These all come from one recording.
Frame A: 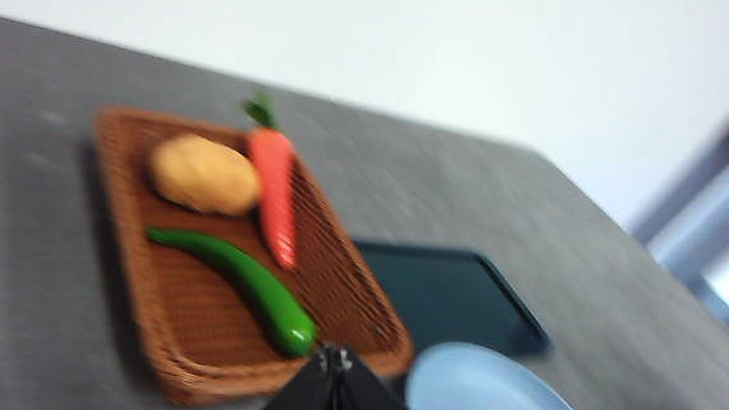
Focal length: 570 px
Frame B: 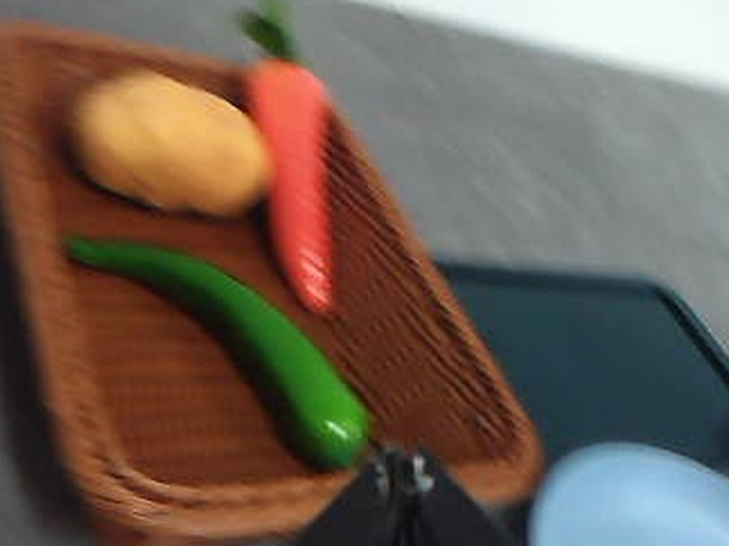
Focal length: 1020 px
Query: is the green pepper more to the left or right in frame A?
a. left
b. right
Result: a.
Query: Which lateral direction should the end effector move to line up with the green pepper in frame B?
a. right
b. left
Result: b.
